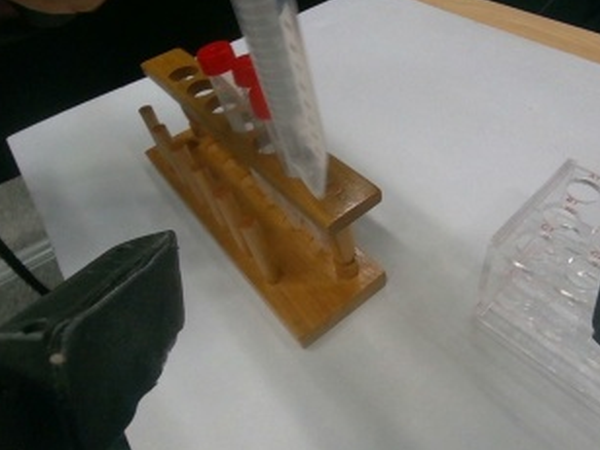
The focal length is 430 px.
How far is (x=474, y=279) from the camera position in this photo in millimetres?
261

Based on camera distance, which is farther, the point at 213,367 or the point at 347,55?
the point at 347,55

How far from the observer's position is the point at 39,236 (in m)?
1.346

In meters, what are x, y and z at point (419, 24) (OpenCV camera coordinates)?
(0.146, -0.245, 0.501)

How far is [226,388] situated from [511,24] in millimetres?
526

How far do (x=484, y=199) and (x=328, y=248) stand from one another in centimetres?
12.8

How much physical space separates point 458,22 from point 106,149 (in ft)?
1.375

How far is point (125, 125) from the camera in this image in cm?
45.4

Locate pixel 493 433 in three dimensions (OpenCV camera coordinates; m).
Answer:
(0.097, 0.105, 0.202)

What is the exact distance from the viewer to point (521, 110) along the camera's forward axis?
0.362 m

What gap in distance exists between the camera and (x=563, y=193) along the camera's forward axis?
205mm

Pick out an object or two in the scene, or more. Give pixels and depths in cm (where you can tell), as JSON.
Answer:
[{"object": "tube", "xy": [281, 78], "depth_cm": 12.8}, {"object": "clear plastic rack", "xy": [556, 267]}]

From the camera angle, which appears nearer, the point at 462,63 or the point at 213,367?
the point at 213,367

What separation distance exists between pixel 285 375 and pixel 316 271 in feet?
0.211

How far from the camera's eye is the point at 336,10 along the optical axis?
1.859 feet

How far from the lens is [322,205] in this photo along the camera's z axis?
21.0 centimetres

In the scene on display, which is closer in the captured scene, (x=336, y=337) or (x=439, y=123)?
(x=336, y=337)

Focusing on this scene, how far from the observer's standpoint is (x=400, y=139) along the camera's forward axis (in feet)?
1.197
